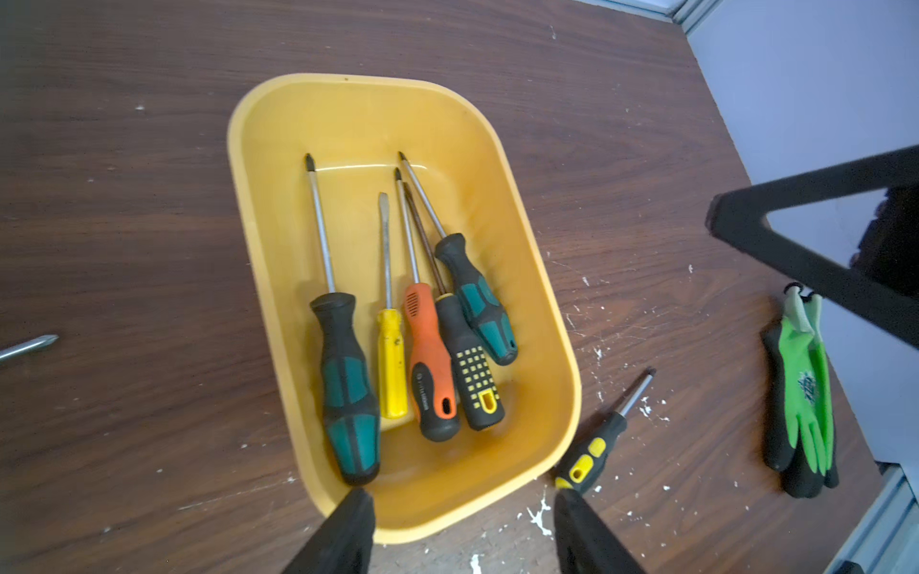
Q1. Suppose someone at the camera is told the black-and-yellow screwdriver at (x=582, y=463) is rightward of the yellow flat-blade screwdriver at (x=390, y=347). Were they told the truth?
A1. Yes.

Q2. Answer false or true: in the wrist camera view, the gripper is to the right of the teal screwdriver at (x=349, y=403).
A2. True.

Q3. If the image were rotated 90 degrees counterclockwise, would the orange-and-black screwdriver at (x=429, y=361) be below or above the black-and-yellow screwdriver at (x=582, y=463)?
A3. Below.

